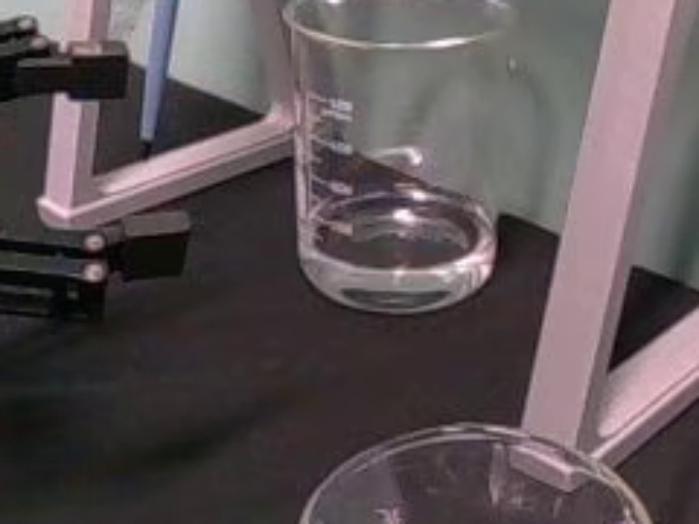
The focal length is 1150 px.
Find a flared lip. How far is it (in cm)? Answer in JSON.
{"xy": [499, 10], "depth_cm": 47.7}
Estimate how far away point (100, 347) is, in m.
0.45
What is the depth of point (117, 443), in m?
0.39
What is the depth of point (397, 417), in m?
0.41
